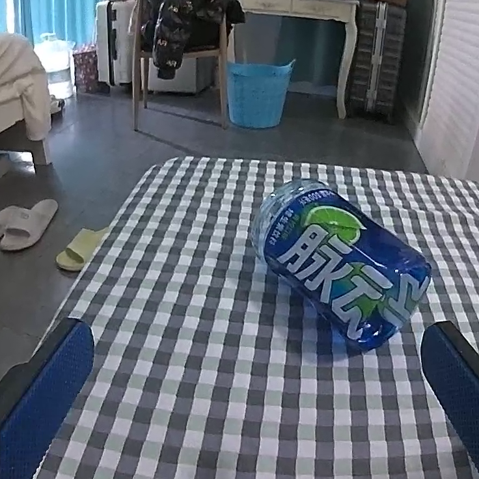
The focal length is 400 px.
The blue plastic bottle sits 205 mm from the camera.
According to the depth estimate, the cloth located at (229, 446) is 176 mm from the camera.
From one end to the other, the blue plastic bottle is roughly 121 mm.
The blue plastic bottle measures 63 mm across.
